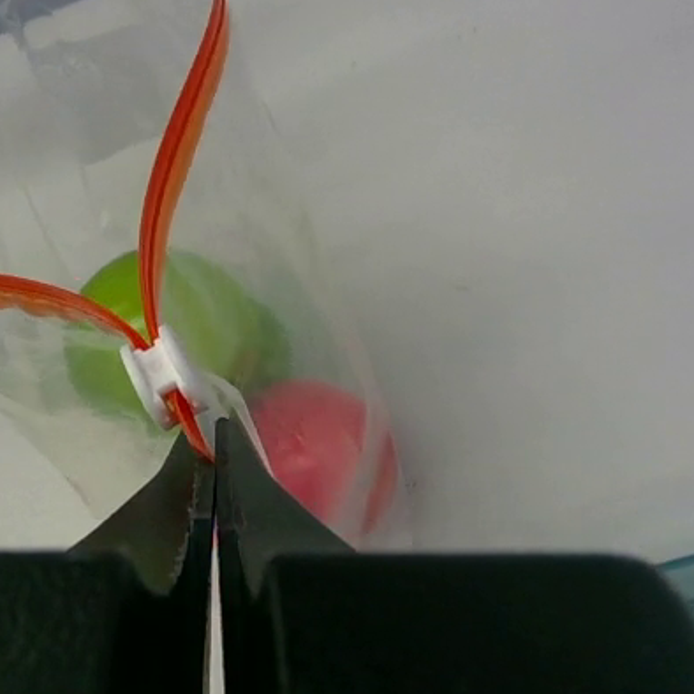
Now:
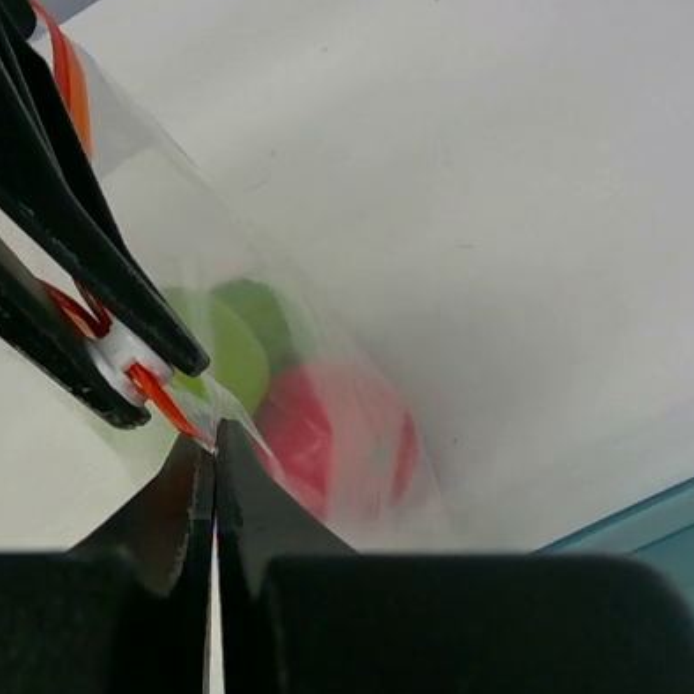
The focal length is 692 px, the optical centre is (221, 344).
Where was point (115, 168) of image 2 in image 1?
[125, 149]
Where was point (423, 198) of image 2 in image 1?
[427, 231]
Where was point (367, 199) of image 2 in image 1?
[371, 224]
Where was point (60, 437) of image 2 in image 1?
[26, 415]
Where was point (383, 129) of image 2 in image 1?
[399, 154]
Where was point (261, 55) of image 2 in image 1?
[291, 58]
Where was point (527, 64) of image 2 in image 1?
[555, 111]
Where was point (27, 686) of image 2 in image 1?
on the gripper
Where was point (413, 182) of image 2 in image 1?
[420, 213]
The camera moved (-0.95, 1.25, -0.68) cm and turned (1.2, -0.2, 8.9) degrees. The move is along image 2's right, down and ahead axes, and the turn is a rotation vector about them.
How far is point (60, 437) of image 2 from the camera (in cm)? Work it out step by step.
In image 1: (26, 415)
Lens distortion: small
Corrected for the turn = (26, 415) rotated by (-1.2, 0.2, -8.9) degrees = (43, 459)
Disparity in y = 459 − 437 = 22 px
Pixels from centre = 459 − 344 = 115 px
Depth = (focal length × move down − pixels from centre × move ahead) ÷ disparity = (692 × 1.25 − 115 × (-0.68)) ÷ 22 = (865 − (-78.2)) ÷ 22 = 943.2 ÷ 22 = 42.9 cm
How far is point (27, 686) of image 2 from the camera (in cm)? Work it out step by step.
In image 1: it moves with the camera, so can't triangulate
Depth by eye ≈ 3.0 cm
